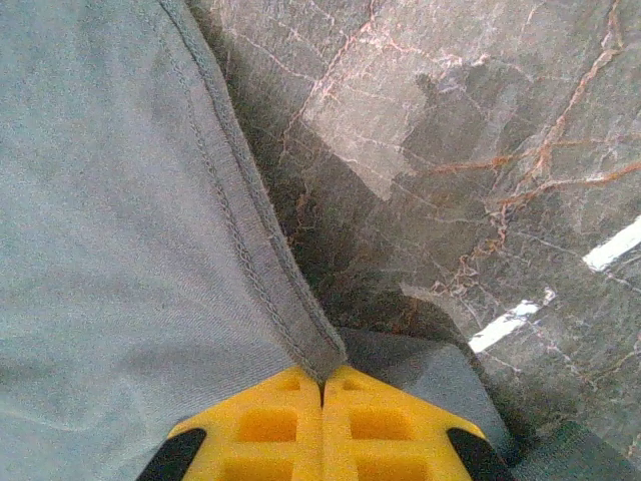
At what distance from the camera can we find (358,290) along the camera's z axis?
127 millimetres

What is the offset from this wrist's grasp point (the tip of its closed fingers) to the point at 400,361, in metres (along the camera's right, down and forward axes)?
(0.023, 0.002, 0.025)

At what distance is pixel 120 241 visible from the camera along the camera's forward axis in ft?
0.497

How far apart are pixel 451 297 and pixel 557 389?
0.135 feet

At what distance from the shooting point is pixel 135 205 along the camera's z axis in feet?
0.475

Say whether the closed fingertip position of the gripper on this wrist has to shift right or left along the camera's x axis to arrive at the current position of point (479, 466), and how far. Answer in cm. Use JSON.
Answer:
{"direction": "right", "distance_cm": 2.1}

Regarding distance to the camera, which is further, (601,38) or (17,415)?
(17,415)

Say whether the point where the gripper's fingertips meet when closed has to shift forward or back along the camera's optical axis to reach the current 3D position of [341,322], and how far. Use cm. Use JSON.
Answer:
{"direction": "forward", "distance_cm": 4.0}

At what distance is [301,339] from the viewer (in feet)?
0.296

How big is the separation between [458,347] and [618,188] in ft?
0.201

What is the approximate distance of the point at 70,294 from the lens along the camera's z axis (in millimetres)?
172

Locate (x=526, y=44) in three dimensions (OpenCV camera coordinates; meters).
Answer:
(0.048, -0.046, 0.092)

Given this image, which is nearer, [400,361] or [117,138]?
[400,361]

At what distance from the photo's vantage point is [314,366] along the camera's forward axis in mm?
87

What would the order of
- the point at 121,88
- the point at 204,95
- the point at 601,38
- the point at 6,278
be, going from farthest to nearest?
the point at 6,278 > the point at 121,88 > the point at 204,95 > the point at 601,38

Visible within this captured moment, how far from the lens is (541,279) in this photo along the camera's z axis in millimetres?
107

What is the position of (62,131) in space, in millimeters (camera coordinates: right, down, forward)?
(-100, -40, 148)

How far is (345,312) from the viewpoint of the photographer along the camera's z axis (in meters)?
0.132

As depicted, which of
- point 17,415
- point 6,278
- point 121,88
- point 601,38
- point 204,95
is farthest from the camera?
point 17,415

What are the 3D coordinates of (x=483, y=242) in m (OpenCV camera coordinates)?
(0.044, 0.001, 0.109)

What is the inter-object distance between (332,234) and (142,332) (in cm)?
9.6

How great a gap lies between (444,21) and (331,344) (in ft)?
0.275

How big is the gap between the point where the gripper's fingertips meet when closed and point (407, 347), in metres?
0.038

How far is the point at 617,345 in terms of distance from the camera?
0.106 m

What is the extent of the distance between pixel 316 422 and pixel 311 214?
7.0cm

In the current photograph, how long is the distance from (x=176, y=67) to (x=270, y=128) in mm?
34
